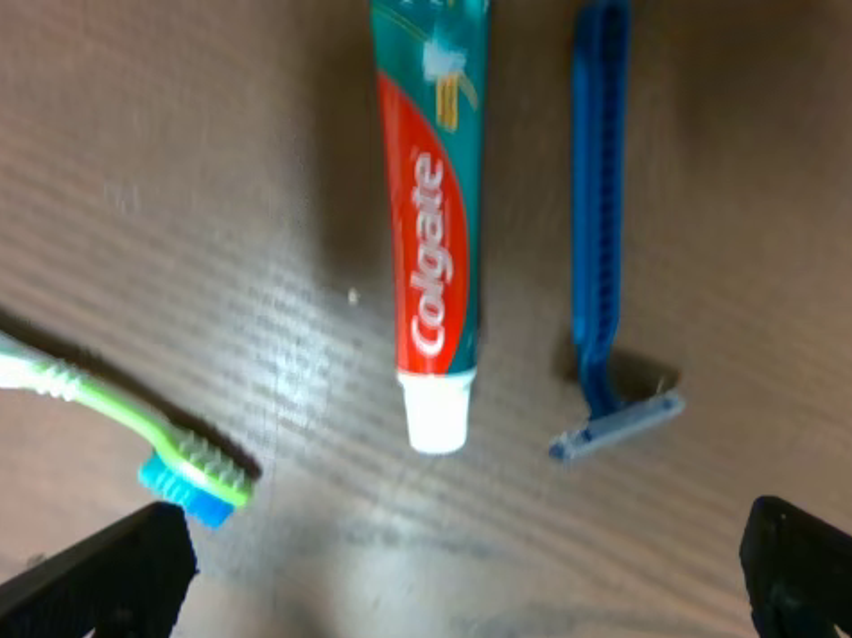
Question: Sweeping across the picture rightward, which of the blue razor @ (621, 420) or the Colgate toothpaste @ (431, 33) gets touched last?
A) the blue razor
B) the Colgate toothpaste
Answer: A

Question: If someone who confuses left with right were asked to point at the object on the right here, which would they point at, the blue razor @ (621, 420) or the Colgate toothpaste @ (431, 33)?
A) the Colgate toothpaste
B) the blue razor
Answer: A

